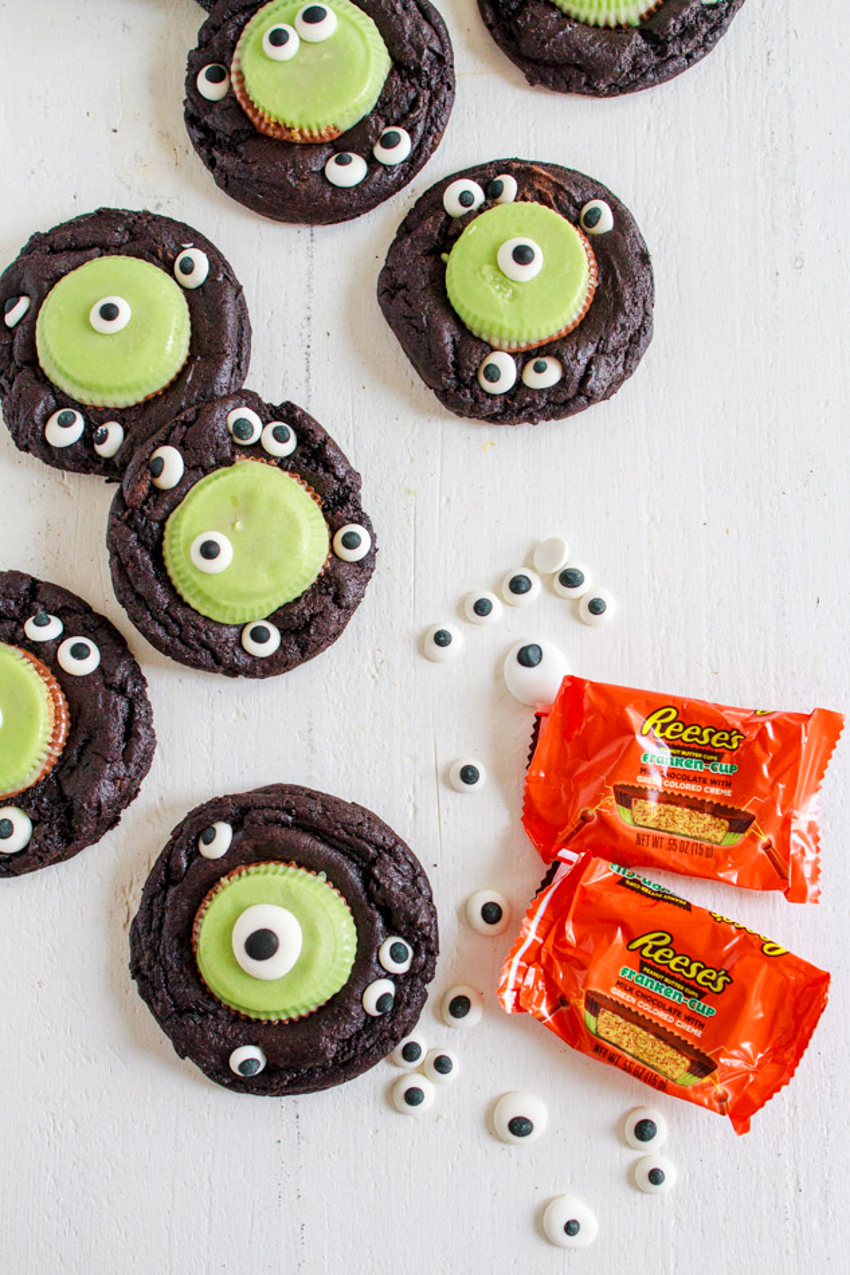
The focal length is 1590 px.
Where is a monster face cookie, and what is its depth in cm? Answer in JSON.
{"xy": [284, 940], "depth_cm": 36.0}
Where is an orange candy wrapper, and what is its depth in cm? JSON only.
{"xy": [662, 988], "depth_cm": 36.4}
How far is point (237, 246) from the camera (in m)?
0.405
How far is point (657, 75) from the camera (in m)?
0.397
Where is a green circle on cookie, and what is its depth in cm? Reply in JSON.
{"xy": [253, 540], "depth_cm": 37.5}
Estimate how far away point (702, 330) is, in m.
0.397
